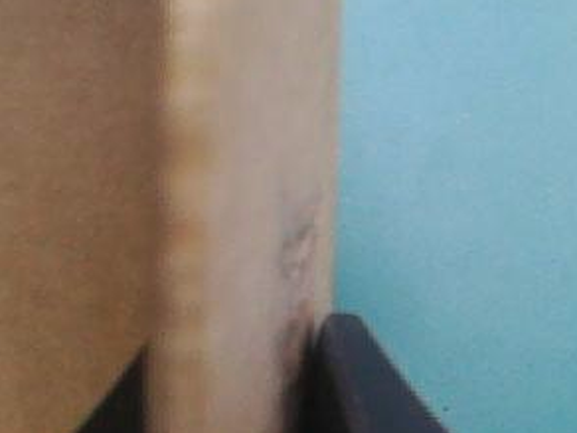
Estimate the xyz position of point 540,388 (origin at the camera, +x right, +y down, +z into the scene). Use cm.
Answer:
(6.4, 4.3, 25.8)

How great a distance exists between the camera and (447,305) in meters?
0.256

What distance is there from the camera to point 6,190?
0.166m

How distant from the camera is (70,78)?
0.161 metres

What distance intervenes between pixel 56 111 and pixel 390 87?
114 millimetres

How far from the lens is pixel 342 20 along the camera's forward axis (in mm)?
253

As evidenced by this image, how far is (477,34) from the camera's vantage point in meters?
0.256

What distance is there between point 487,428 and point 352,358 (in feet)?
0.527

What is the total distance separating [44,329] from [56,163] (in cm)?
2.9

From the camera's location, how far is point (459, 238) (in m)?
0.256

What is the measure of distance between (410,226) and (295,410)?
151 millimetres

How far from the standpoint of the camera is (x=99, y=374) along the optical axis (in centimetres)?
17.2

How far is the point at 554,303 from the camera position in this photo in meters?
0.258

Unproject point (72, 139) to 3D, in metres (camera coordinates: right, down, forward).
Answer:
(-0.037, -0.013, 0.164)

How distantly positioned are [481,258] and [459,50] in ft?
0.178

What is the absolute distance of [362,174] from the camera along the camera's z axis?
0.254m

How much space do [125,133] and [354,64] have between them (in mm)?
105

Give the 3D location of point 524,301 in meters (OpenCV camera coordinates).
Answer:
(0.061, 0.021, 0.257)
